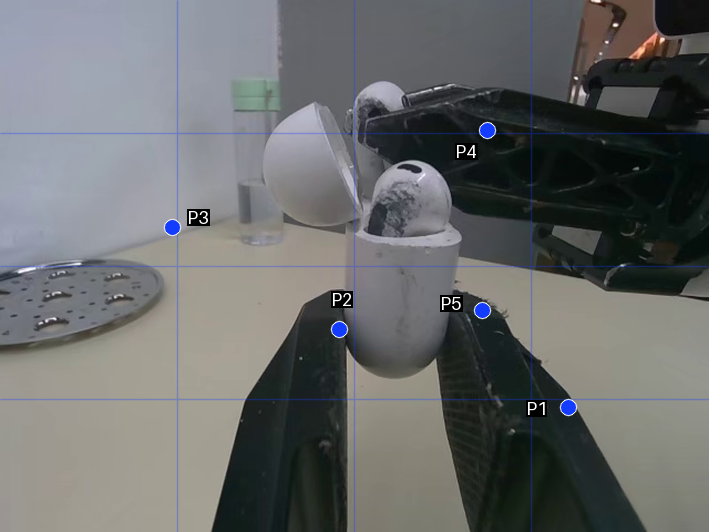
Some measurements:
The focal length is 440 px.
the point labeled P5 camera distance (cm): 8
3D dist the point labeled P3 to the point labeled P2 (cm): 72
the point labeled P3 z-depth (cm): 73
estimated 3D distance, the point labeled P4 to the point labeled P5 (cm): 4
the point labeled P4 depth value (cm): 9
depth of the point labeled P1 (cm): 6
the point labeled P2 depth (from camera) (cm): 8
